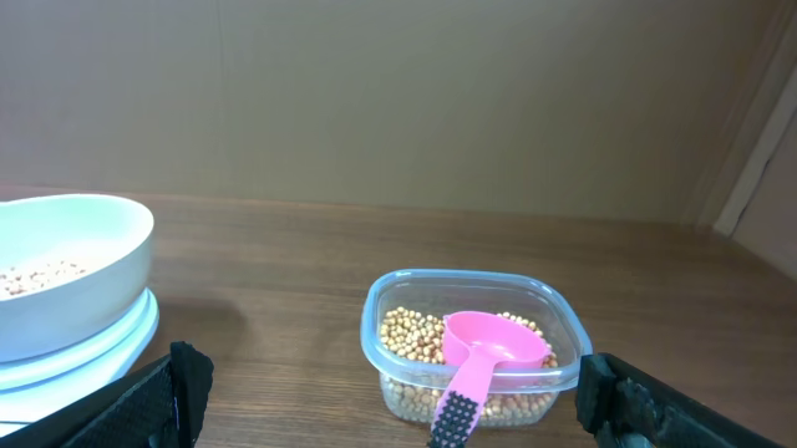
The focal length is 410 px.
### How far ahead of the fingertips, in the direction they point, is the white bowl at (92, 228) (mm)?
Approx. 263 millimeters

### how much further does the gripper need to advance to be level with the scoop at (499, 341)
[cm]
Approx. 16.4 centimeters

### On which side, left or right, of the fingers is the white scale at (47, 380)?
Left

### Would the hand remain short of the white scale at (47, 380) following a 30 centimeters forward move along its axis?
No

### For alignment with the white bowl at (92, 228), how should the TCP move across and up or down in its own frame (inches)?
11.1 inches to the left and 3.5 inches down

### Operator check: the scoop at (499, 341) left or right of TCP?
Right

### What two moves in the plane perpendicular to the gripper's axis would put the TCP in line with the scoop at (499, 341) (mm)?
77 millimeters to the right and 133 millimeters down

